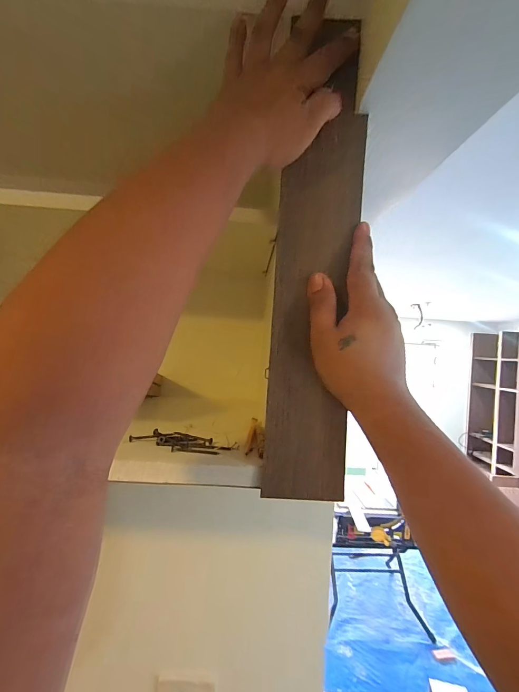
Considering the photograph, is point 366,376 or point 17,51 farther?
point 17,51

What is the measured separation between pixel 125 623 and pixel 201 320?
700 millimetres

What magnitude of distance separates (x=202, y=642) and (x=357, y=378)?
0.862 metres

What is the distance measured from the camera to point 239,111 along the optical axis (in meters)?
0.238

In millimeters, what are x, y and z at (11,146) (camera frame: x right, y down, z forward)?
(-571, -458, 742)

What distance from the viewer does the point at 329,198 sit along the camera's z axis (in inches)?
11.72

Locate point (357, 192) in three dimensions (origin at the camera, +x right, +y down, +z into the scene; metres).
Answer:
(0.092, -0.143, 0.300)

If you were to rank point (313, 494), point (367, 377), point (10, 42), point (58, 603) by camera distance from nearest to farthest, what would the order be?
point (58, 603), point (367, 377), point (313, 494), point (10, 42)

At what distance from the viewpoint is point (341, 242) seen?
29.7cm

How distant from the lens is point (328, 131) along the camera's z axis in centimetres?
29.9

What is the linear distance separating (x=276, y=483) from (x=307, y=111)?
0.316 m

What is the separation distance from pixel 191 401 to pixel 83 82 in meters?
0.848

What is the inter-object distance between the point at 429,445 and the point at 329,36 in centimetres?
35.7

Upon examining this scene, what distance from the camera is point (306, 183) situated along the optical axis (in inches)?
11.67

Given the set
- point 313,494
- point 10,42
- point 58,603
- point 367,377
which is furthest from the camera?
point 10,42

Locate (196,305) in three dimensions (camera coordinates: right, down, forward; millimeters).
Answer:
(-126, -83, 651)

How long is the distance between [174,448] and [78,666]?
0.710 meters

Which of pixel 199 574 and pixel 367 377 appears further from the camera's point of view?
pixel 199 574

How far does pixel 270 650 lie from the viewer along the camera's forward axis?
752 millimetres

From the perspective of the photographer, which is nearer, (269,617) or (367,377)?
(367,377)

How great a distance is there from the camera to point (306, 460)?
29.4 centimetres

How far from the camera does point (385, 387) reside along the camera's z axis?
0.824 feet

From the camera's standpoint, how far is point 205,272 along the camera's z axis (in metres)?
0.641
